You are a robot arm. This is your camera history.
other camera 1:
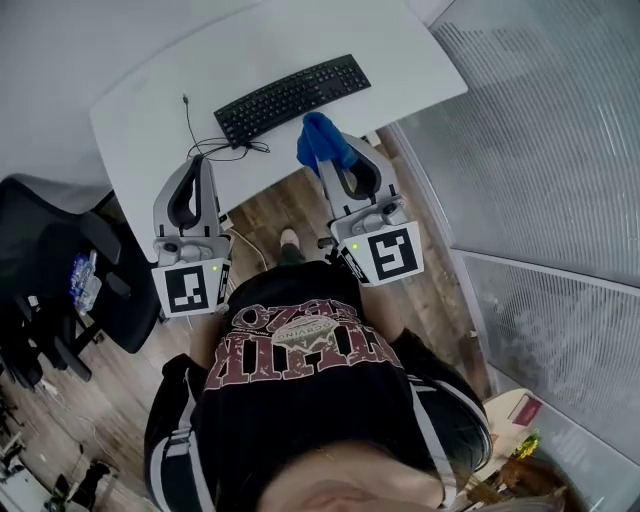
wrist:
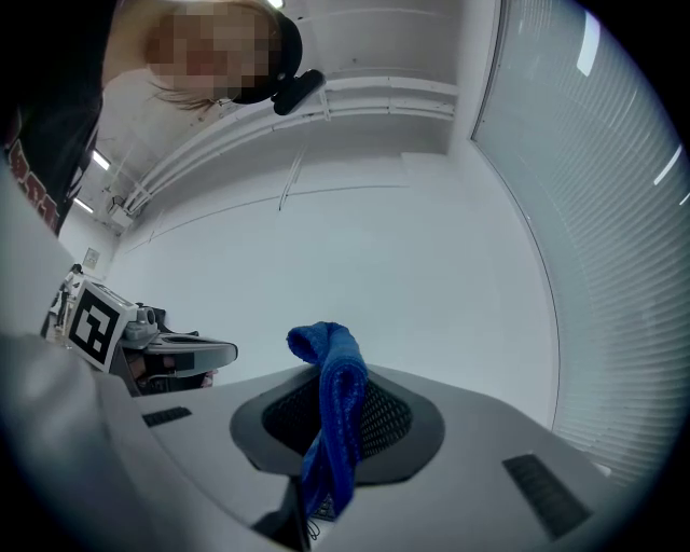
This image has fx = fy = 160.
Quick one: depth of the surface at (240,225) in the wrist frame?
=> 111.3 cm
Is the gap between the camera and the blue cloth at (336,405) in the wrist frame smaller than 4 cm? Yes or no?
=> no
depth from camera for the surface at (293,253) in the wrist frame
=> 93.1 cm
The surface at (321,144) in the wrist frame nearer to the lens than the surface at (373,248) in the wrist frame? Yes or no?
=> no
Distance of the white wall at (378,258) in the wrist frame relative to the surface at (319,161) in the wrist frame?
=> 111.3 cm
